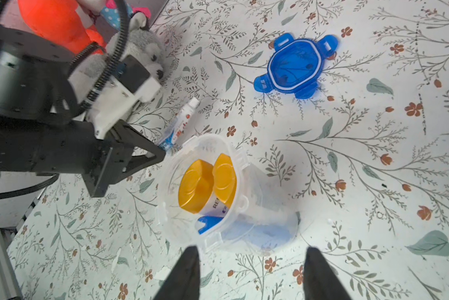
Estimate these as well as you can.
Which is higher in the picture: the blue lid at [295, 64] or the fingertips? the blue lid at [295, 64]
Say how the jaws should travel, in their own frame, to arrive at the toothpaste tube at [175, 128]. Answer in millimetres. 133 mm to the left; 144 mm down; 338 mm forward
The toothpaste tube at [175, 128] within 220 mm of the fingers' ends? no
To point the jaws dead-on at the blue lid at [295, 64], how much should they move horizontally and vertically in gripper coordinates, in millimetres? 63 mm to the right; 33 mm down
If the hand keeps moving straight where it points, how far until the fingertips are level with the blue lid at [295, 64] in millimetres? approx. 325 mm
